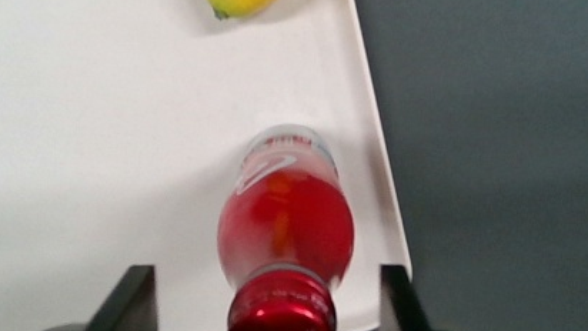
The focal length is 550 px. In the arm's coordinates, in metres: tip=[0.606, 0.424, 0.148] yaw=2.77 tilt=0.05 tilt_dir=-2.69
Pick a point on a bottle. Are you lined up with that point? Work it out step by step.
Bottle: at (286, 230)
Spot straight below the gripper: (260, 288)
Error right in the picture ≈ 0.009 m
Error up in the picture ≈ 0.005 m
Picture right, in the arm's axes = (cos(yaw), sin(yaw)) = (cos(2.77), sin(2.77)) = (-0.932, 0.363)
Picture up, in the arm's axes = (-sin(yaw), cos(yaw)) = (-0.363, -0.932)
Move = error right × picture right + error up × picture up = 0.009 × (-0.932, 0.363) + 0.005 × (-0.363, -0.932) = (-0.010, -0.001) m
Target = tip + move = (0.606, 0.424) + (-0.010, -0.001) = (0.596, 0.423) m
Length of the move = √((-0.010)² + (-0.001)²) = 0.010 m
Lined up (within 0.02 m)? 0.010 < 0.02, so yes
